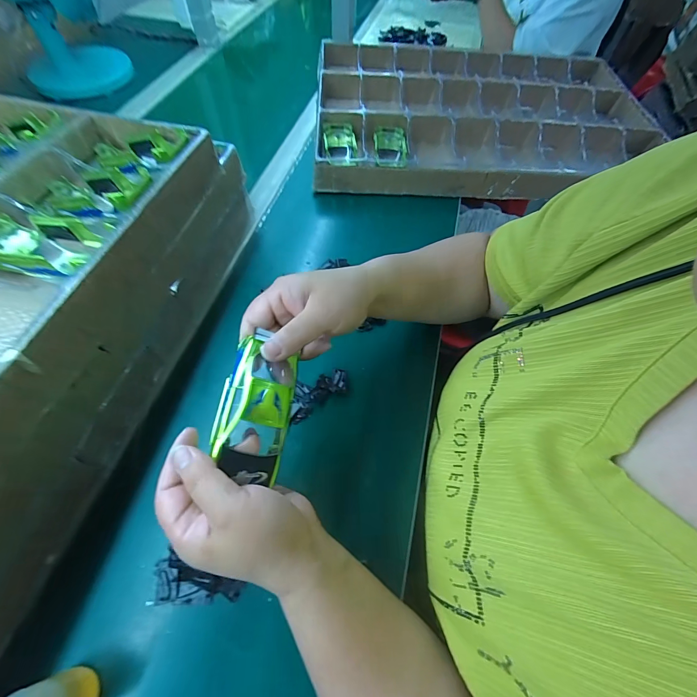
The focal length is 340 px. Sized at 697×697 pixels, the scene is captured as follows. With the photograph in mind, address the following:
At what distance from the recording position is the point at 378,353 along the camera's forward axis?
0.418 meters

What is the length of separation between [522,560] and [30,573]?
1.234ft

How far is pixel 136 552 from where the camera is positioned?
307mm

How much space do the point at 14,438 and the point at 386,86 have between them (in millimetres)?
791

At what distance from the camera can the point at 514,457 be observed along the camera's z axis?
0.234 m

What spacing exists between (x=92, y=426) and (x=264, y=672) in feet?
0.831

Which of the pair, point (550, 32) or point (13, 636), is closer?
point (13, 636)

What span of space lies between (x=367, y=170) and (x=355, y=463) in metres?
0.441

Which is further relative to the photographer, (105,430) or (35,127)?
(35,127)

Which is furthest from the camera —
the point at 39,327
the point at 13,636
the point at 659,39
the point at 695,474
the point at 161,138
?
the point at 659,39

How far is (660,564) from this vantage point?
0.149 metres

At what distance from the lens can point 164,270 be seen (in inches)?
14.06

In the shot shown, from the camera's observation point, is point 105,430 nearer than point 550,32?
Yes

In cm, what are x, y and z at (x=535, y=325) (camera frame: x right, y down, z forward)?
(15.5, -1.9, 28.2)

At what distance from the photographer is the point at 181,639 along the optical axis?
0.915ft

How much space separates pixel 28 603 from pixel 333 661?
0.879ft

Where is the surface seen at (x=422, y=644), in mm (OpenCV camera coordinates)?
(54, 216, 248)

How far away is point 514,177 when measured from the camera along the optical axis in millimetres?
545

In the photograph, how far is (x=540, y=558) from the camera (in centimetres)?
19.2

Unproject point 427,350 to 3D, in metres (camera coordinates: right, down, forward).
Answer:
(0.097, 0.002, 0.414)

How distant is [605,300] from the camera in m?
0.228

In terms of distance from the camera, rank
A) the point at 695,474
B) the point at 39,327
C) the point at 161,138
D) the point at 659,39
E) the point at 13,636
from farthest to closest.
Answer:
1. the point at 659,39
2. the point at 161,138
3. the point at 13,636
4. the point at 39,327
5. the point at 695,474

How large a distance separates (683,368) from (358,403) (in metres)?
0.272
